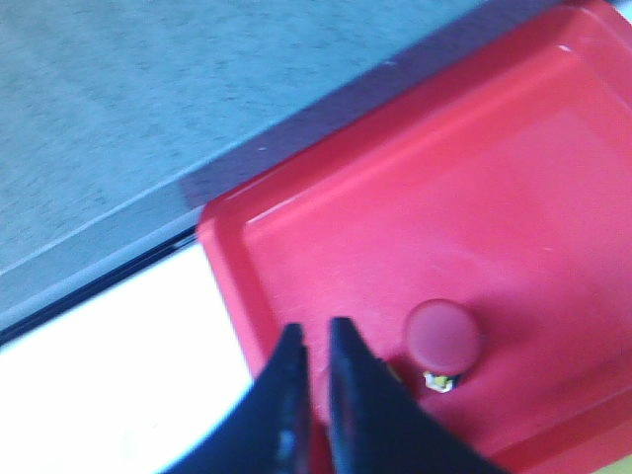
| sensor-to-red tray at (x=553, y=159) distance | 33.1 centimetres |
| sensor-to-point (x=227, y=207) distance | 36.2 centimetres |
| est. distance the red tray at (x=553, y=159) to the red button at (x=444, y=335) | 16.5 centimetres |
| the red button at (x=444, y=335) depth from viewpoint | 24.1 centimetres |
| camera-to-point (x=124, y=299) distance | 39.2 centimetres |
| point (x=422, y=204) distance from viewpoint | 34.7 centimetres |
